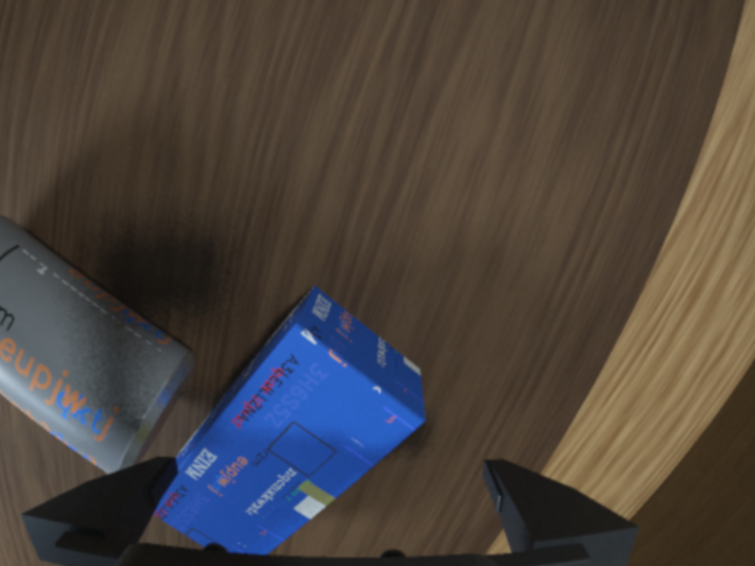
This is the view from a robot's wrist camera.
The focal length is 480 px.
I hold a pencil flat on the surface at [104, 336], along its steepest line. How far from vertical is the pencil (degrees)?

21°.

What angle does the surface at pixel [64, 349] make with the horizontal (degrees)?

45°.

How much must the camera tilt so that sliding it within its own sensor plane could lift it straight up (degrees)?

72°.

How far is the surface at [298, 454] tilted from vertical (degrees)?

90°.

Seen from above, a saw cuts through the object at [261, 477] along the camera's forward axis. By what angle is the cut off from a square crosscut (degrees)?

49°.

